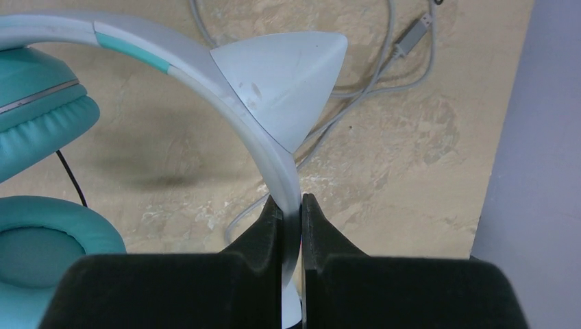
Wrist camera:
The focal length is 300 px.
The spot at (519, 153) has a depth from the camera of 0.396 metres.
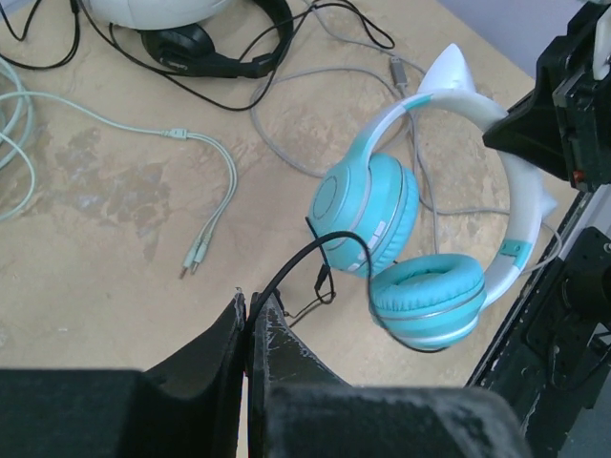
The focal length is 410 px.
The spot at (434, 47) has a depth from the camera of 0.616 metres.
